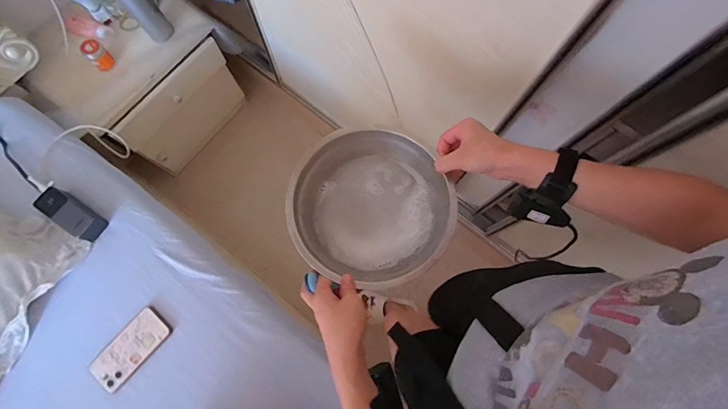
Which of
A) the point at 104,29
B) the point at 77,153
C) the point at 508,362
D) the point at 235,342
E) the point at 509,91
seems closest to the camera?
the point at 508,362

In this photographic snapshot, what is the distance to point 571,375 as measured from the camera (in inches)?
10.25

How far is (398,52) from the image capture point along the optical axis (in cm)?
68.8

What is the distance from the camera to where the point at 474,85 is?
0.609m

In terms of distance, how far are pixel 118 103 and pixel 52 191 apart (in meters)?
0.312

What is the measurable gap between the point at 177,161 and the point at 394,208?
1224mm

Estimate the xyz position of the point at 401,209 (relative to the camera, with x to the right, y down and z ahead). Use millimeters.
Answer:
(57, 8, 553)

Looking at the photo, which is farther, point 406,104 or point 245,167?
point 245,167

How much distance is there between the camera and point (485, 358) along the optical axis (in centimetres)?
40.9

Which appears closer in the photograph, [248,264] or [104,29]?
[104,29]

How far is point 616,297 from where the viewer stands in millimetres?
265

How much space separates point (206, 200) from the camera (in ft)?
5.097

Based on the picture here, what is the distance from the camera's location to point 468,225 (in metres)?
1.221

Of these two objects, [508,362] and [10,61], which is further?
[10,61]

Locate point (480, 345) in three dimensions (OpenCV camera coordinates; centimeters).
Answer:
(13.4, 16.1, 42.3)

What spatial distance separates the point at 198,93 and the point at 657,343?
5.148ft

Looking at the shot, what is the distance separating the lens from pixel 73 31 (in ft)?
3.318

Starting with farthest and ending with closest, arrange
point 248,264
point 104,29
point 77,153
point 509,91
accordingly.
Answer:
point 248,264 → point 104,29 → point 77,153 → point 509,91

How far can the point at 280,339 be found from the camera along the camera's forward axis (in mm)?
764

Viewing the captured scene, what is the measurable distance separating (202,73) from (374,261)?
1240 millimetres

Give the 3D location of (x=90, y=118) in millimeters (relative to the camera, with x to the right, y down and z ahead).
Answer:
(-698, -220, 944)

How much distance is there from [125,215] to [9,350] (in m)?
0.346

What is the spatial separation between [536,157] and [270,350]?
0.622m
